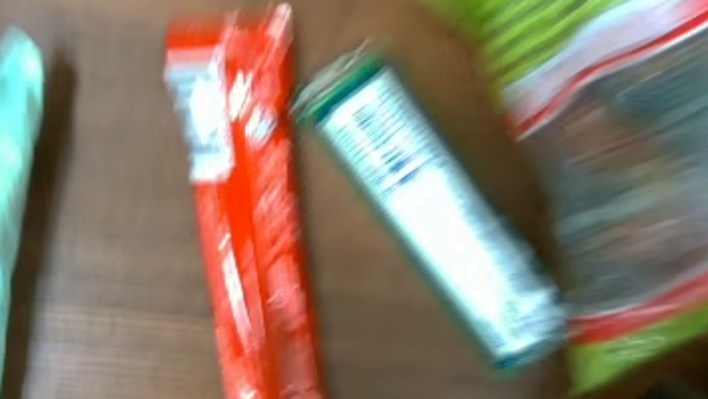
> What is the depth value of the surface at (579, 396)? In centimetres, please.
22.7 centimetres
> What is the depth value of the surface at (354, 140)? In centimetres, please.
15.9 centimetres
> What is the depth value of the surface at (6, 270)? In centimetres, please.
16.7 centimetres
